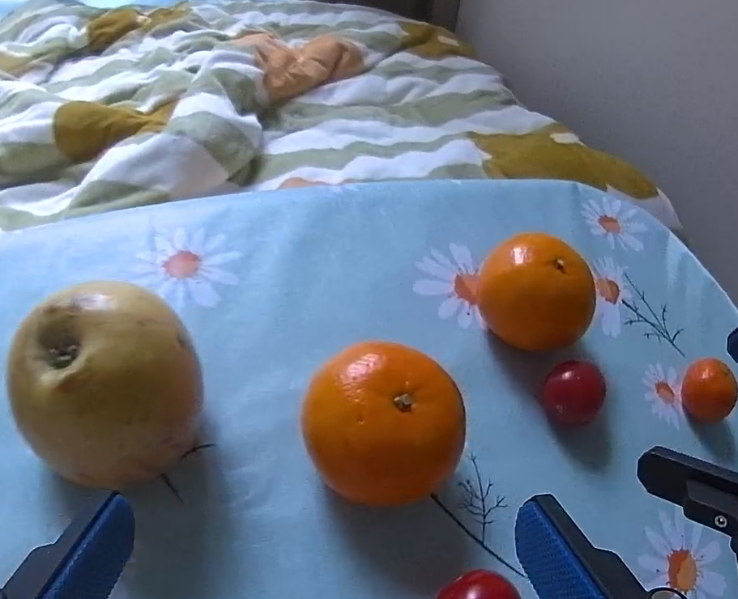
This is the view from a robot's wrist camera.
(1) Tell me if point (x=590, y=219) is nearer to the camera than 0.8 m. (yes/no)
Solution: yes
(2) How far into the scene is point (x=675, y=508), counting from the camera?
Solution: roughly 0.195 m
(3) Next, the distance between point (x=564, y=501) and point (x=604, y=13).
Solution: roughly 0.935 m
(4) How much deeper does point (x=564, y=501) sit in the image than point (x=174, y=510)?
Solution: roughly 0.033 m
(5) Determine the distance from point (x=174, y=510) to point (x=590, y=192).
Solution: roughly 0.351 m
(6) Would point (x=604, y=13) be farther from the viewpoint than point (x=590, y=192)? (yes/no)
Solution: yes
(7) Where along the depth axis is point (x=283, y=522), counting from the camera?
Solution: roughly 0.163 m
